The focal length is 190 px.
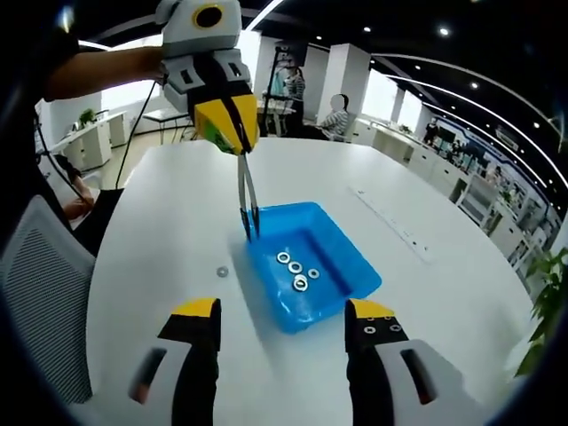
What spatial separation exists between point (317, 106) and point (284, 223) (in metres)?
4.53

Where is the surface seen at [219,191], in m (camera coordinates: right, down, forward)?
(-0.139, -0.054, 0.380)

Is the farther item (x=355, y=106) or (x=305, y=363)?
(x=355, y=106)

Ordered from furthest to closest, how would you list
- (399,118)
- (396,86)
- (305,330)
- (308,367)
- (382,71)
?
(399,118), (396,86), (382,71), (305,330), (308,367)

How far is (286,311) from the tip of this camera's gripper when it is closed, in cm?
3.8

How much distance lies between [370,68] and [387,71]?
0.65 meters

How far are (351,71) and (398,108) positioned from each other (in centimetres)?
223.4

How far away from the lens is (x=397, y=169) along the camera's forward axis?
77.4cm

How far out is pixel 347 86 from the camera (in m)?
3.27

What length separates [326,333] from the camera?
0.600 feet

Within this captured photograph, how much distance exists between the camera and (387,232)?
0.35 m

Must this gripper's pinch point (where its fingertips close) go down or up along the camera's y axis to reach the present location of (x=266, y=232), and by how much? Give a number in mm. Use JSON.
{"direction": "up", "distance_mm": 38}

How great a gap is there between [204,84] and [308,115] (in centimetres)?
448.7

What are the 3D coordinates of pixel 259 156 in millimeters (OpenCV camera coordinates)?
(-80, -190, 567)

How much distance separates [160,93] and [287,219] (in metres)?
4.35

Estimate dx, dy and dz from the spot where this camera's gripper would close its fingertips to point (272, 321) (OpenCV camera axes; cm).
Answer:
(-1.8, 5.7, 6.3)

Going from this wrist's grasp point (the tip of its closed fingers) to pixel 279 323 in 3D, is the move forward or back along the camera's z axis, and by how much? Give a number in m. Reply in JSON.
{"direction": "forward", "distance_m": 0.062}

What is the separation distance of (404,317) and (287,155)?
1.854 ft

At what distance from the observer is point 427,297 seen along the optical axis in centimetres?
22.6

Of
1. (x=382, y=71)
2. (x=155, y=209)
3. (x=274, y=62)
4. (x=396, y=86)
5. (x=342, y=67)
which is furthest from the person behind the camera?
(x=396, y=86)

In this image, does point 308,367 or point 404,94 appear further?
point 404,94

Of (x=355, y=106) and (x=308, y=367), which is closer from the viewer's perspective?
(x=308, y=367)

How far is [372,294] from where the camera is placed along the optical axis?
232 mm

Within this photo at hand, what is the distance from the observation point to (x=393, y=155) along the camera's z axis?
2.84 metres

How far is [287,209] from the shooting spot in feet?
0.93

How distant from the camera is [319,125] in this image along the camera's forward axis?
2207 mm

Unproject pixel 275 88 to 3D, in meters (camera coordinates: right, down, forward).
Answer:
(-0.095, -1.307, 1.583)
